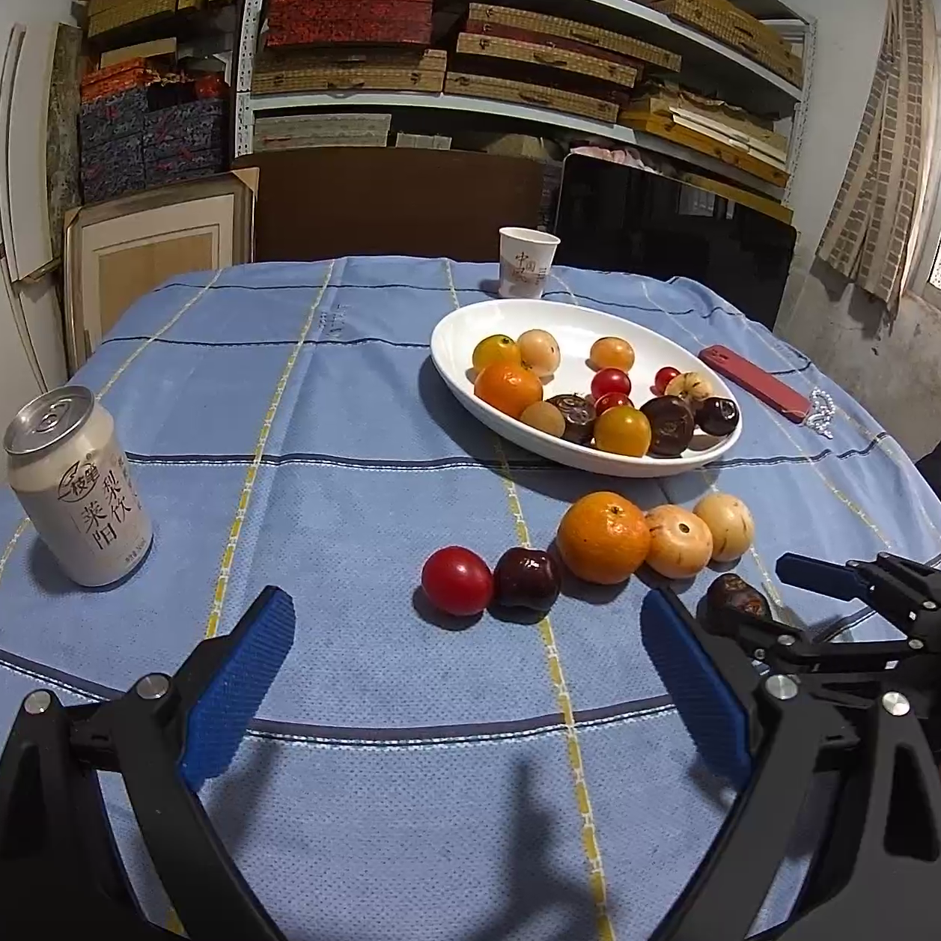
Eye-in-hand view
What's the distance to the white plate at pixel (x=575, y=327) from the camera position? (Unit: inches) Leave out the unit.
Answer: 17.3
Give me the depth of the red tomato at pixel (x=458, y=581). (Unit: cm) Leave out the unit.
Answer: 19.6
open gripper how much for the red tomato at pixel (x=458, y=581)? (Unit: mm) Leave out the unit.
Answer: 34
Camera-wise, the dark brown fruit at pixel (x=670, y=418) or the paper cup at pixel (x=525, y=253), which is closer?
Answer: dark brown fruit
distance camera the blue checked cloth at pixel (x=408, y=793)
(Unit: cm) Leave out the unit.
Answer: 14.2
